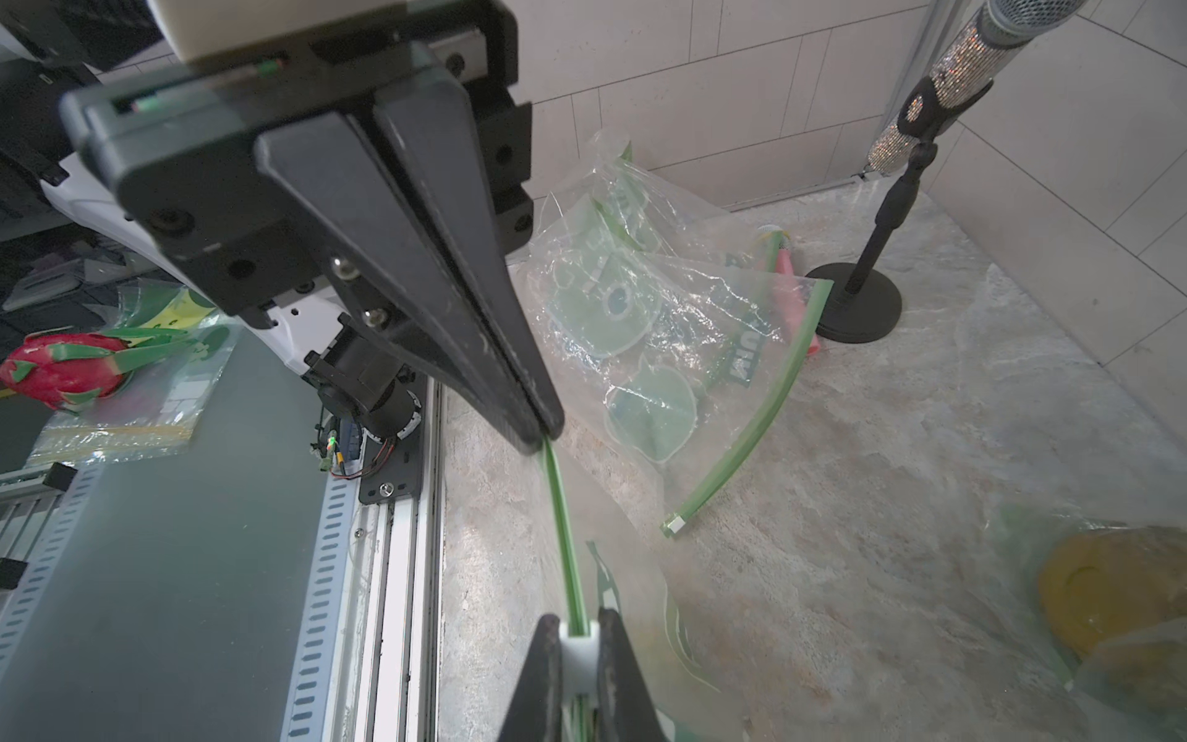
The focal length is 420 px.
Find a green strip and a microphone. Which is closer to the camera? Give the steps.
Green strip: at (578, 624), depth ≈ 8.5 cm
Microphone: at (1003, 26), depth ≈ 27.0 cm
Depths: 8.5 < 27.0
Closer: green strip
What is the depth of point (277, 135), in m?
0.088
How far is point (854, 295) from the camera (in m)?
0.508
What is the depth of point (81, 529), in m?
0.527
